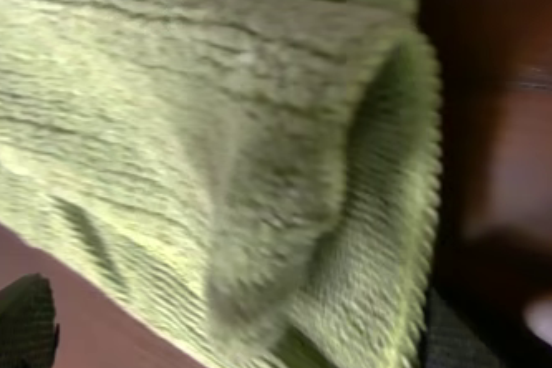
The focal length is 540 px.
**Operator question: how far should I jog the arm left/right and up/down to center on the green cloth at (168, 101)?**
left 1.3 centimeters and up 3.2 centimeters

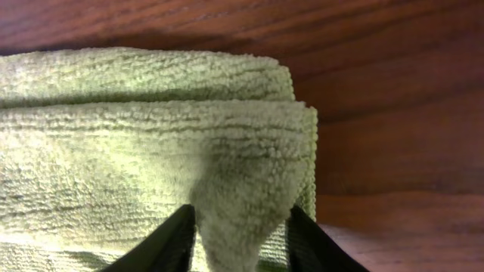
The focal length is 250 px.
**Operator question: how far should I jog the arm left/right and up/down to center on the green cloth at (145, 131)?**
left 3.3 centimeters and up 3.6 centimeters

